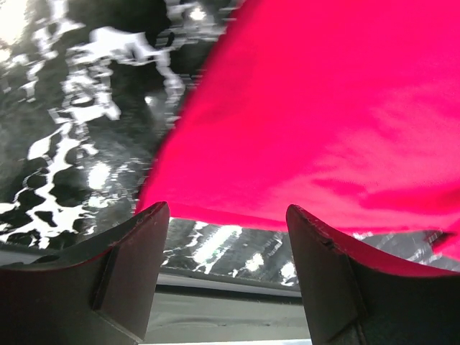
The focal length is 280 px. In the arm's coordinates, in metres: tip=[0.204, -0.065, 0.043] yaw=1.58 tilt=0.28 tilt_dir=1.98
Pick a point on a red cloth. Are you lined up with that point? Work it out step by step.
Red cloth: at (323, 109)
Going straight down, the gripper lands at: (213, 167)
Offset right in the picture ≈ 0.067 m
Offset up in the picture ≈ 0.032 m
Picture right, in the arm's axes = (cos(yaw), sin(yaw)) = (cos(1.58), sin(1.58)) = (-0.009, 1.000)
Picture up, in the arm's axes = (-sin(yaw), cos(yaw)) = (-1.000, -0.009)
Move = offset right · picture right + offset up · picture up = 0.067 · (-0.009, 1.000) + 0.032 · (-1.000, -0.009) = (-0.033, 0.067) m
New position = tip + move = (0.204, -0.065) + (-0.033, 0.067) = (0.171, 0.002) m
Distance to move = √((-0.033)² + 0.067²) = 0.075 m
Lined up (within 0.02 m)? 0.075 ≥ 0.02, so no
